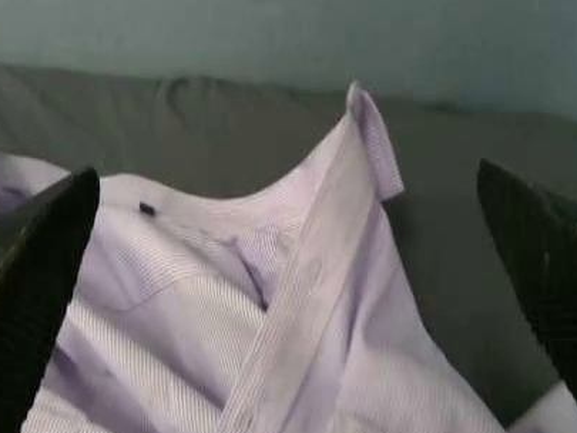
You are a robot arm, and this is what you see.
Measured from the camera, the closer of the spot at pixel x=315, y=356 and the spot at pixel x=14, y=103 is the spot at pixel x=315, y=356.
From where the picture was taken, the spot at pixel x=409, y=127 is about 42 cm away.
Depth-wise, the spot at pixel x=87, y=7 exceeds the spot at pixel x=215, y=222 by 11 cm.
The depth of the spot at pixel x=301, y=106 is 45 cm.
